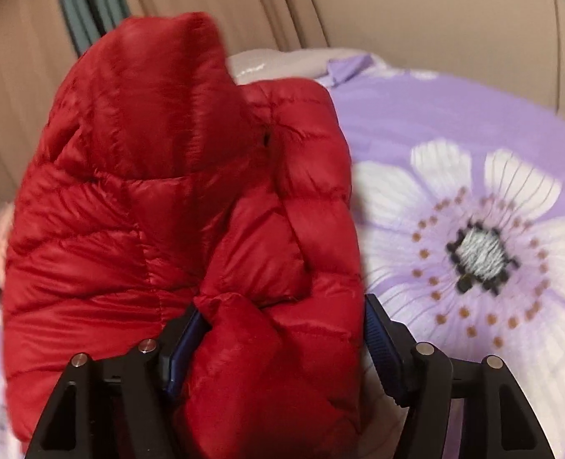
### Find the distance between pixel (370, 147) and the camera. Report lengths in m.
0.225 m

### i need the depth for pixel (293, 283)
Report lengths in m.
0.106 m

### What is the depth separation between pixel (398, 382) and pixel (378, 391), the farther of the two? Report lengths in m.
0.028 m

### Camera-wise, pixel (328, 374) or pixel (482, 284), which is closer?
Pixel (328, 374)

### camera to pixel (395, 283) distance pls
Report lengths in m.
0.124 m

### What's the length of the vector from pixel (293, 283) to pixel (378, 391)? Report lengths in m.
0.063 m

